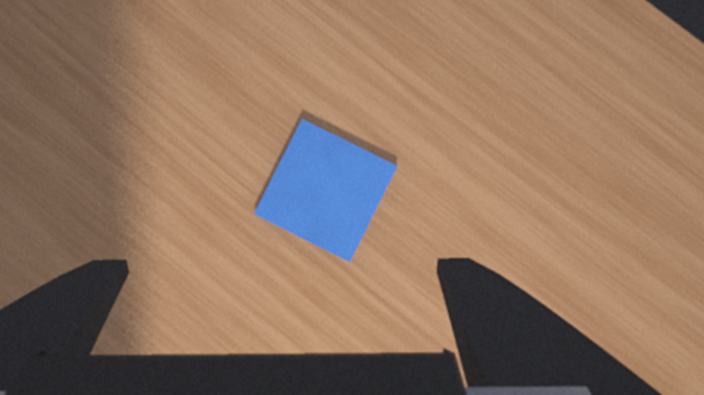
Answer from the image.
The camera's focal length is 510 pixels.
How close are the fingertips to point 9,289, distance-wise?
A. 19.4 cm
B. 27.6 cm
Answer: B. 27.6 cm
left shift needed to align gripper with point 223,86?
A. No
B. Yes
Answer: B. Yes
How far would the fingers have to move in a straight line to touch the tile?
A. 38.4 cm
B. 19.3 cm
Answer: B. 19.3 cm
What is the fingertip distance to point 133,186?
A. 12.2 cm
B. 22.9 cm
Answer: B. 22.9 cm
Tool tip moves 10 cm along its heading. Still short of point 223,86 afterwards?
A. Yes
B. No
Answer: A. Yes
